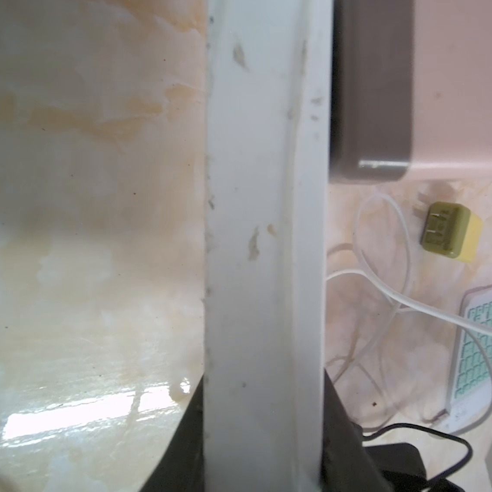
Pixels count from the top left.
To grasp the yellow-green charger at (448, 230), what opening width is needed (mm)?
49 millimeters
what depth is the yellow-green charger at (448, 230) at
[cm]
23.8 centimeters
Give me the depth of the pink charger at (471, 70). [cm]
6.0 centimeters
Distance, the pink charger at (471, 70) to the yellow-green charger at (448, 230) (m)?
0.213 meters
